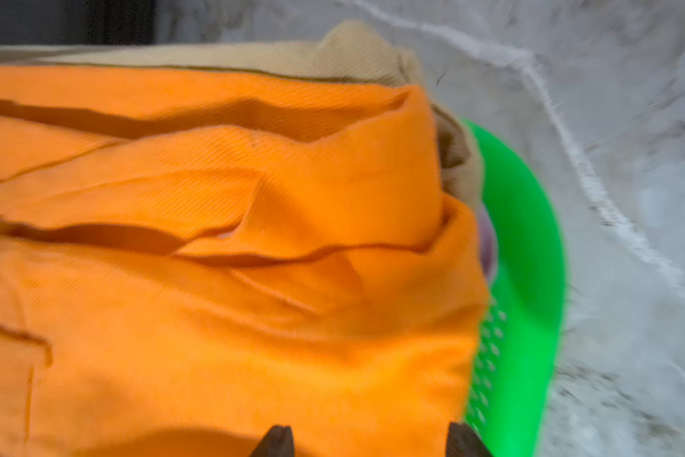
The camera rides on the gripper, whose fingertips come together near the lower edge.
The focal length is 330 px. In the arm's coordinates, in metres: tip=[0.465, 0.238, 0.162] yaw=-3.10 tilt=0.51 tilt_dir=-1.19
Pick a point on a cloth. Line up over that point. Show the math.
Cloth: at (193, 249)
Going straight down, the gripper lands at: (389, 399)
Offset right in the picture ≈ -0.076 m
Offset up in the picture ≈ 0.052 m
Picture right, in the arm's axes = (cos(yaw), sin(yaw)) = (cos(-3.10), sin(-3.10)) = (-0.999, -0.042)
Picture up, in the arm's axes = (-sin(yaw), cos(yaw)) = (0.042, -0.999)
Move = offset right × picture right + offset up × picture up = -0.076 × (-0.999, -0.042) + 0.052 × (0.042, -0.999) = (0.078, -0.049) m
New position = tip + move = (0.465, 0.238) + (0.078, -0.049) = (0.543, 0.189) m
Distance to move = √(0.078² + (-0.049)²) = 0.092 m
Lined up already (within 0.02 m)? 0.092 ≥ 0.02, so no
